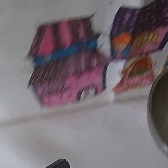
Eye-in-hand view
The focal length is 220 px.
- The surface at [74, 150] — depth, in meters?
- 0.230 meters
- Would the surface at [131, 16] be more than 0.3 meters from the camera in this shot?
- no
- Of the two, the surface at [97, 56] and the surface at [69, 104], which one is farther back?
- the surface at [69, 104]
